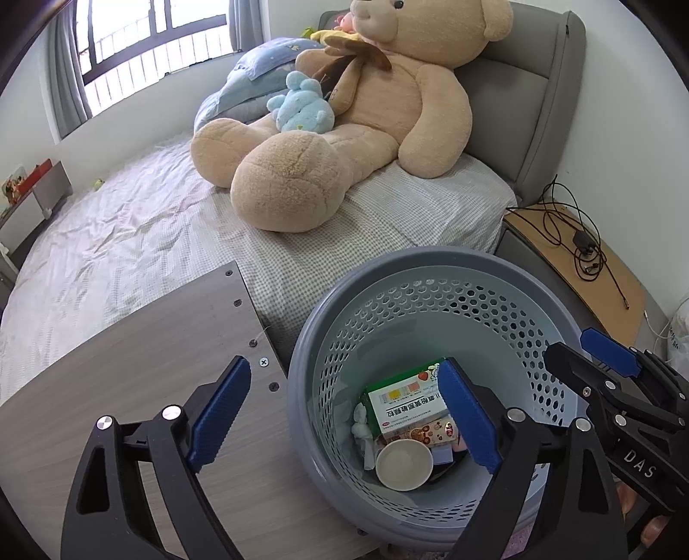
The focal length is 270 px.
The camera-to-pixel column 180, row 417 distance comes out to 6.3 centimeters.
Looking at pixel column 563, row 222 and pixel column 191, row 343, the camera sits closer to pixel column 191, row 343.
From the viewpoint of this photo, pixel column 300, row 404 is 16.1 centimeters away.
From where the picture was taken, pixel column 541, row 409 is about 19.9 centimeters away.
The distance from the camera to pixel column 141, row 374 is 19.6 centimeters.
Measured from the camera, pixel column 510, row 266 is 22.9 centimeters away.
